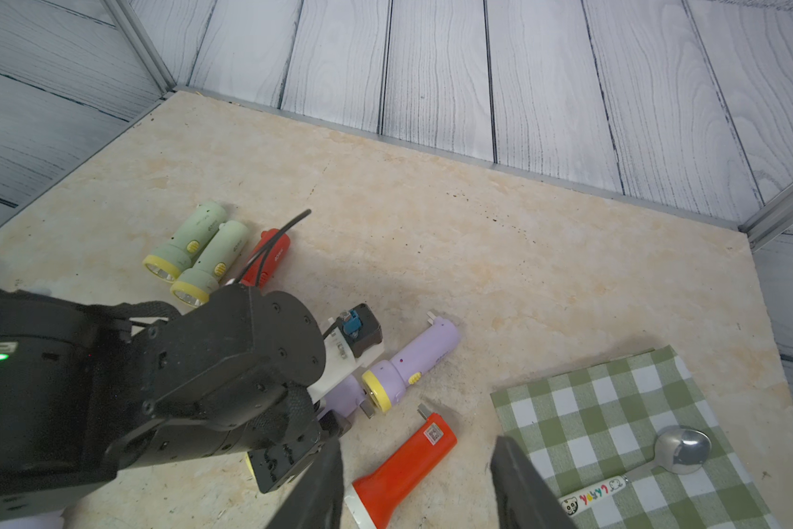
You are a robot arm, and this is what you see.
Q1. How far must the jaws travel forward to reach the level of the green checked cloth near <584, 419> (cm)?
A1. 17.3 cm.

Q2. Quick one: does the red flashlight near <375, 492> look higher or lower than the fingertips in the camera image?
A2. Lower.

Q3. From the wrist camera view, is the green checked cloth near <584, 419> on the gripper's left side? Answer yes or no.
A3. No.

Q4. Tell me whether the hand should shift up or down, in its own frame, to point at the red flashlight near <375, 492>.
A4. Down.

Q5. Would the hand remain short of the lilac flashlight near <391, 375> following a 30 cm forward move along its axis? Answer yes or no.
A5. No.

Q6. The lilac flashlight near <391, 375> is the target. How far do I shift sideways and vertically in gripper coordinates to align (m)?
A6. Left: 0.035 m; down: 0.162 m.

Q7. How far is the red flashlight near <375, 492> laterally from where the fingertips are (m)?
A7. Left: 0.044 m.

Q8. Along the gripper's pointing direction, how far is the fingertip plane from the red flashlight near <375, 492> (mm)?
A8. 108 mm.

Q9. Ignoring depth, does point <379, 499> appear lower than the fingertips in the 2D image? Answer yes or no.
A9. Yes.

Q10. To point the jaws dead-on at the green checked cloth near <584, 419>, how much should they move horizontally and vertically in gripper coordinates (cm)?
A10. Right: 17.0 cm; down: 20.1 cm.

